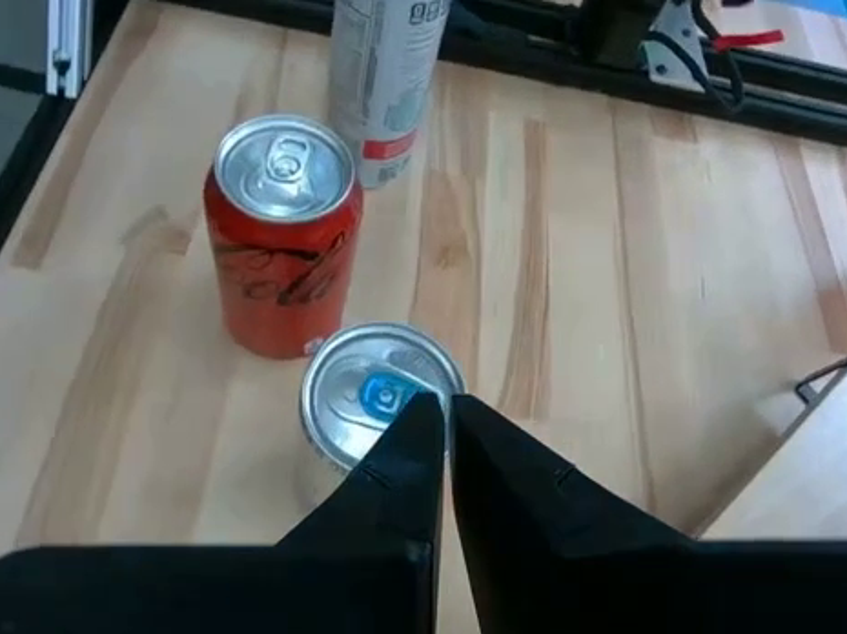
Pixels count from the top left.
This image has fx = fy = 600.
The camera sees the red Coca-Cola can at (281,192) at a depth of 0.228 m.
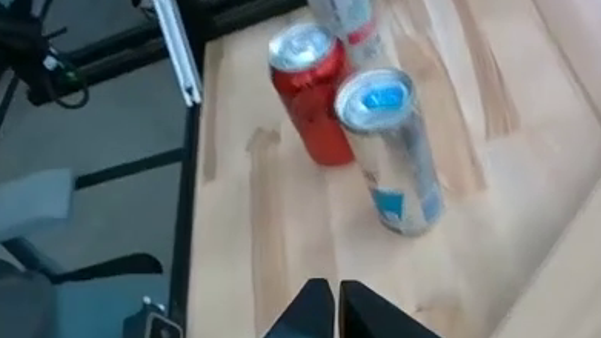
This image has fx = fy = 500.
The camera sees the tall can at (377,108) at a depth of 0.315 m.
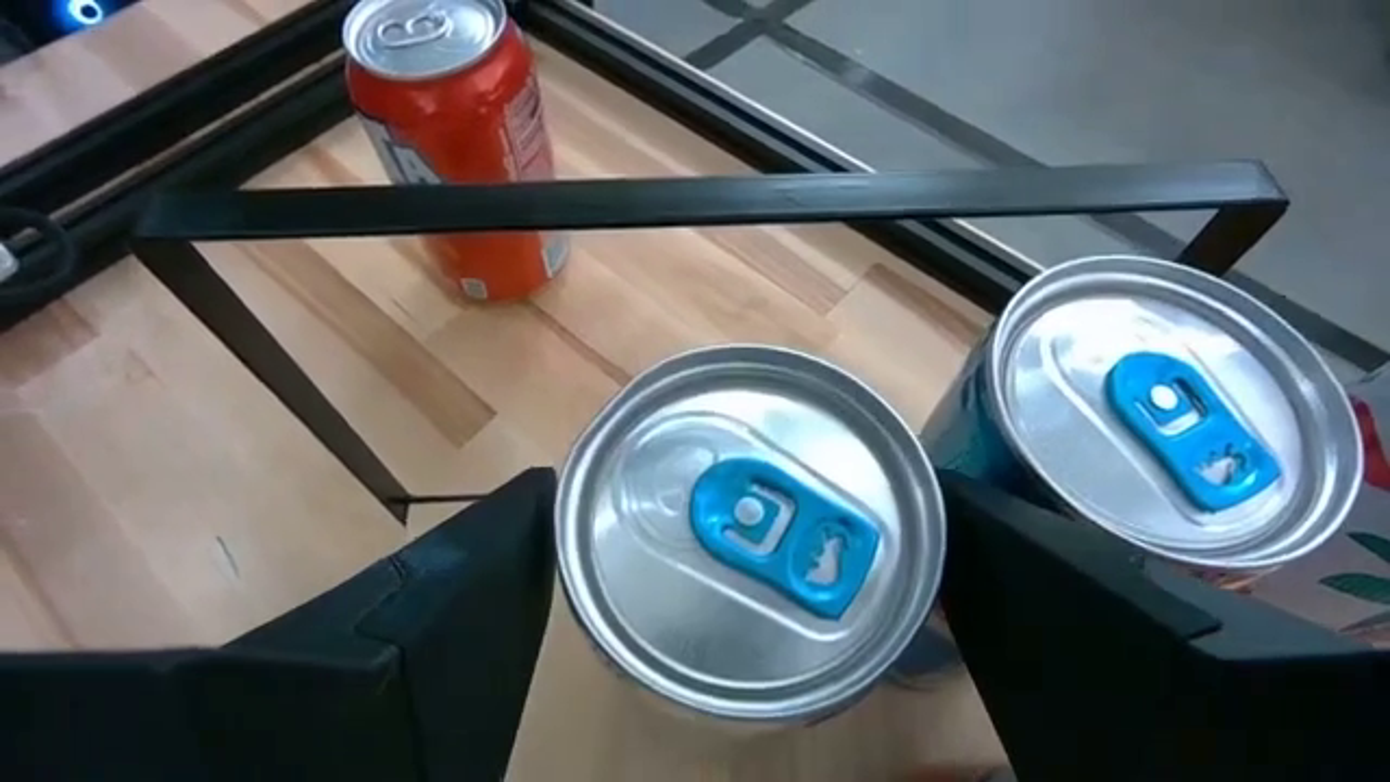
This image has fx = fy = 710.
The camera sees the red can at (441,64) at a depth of 0.232 m.
